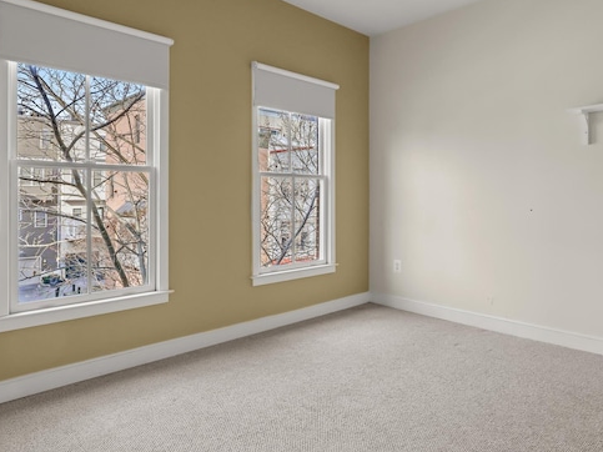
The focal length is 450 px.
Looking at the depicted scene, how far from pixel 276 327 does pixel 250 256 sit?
679mm

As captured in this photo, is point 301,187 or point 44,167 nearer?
point 44,167

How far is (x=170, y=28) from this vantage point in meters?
3.11

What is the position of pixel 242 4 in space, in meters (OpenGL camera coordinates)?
(-0.46, 1.75, -3.50)

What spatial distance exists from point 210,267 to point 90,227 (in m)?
0.88

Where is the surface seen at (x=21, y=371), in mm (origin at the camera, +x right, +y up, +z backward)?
(-1554, -807, -2611)

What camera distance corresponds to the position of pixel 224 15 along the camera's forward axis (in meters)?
3.39

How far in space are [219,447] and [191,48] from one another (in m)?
2.58

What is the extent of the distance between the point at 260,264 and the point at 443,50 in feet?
8.29

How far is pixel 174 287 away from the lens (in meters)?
3.21

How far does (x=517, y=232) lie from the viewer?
3540 millimetres

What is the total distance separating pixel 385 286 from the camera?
4585mm

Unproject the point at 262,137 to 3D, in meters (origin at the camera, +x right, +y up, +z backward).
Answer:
(-0.32, 0.75, -3.79)

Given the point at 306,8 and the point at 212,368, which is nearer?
the point at 212,368

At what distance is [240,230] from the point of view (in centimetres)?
357

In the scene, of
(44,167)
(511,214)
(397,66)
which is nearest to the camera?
(44,167)

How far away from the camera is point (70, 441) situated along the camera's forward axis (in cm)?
214

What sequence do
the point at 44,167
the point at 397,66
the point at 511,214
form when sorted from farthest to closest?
the point at 397,66 → the point at 511,214 → the point at 44,167

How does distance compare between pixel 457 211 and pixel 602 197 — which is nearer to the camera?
pixel 602 197

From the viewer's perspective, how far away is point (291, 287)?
399cm

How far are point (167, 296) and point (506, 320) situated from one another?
8.74 ft

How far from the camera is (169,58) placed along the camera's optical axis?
3.09m

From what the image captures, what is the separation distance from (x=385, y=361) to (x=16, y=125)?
2665mm
